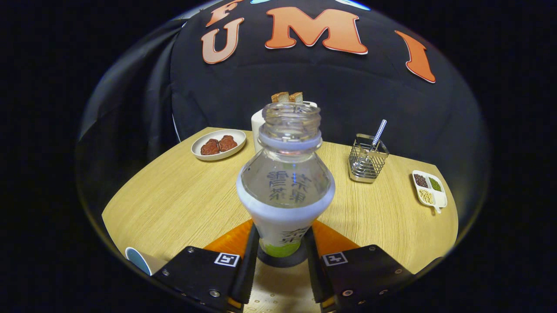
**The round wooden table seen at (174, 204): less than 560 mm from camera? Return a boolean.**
True

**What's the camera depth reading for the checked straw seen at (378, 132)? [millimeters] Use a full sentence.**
From the look of it, the checked straw seen at (378, 132) is 307 mm from the camera.

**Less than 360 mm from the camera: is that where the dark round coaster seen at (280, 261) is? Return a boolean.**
True

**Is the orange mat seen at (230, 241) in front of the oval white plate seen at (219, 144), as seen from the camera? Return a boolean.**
True

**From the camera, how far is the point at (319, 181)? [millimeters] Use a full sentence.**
The camera is separated from the point at (319, 181) by 76 mm.

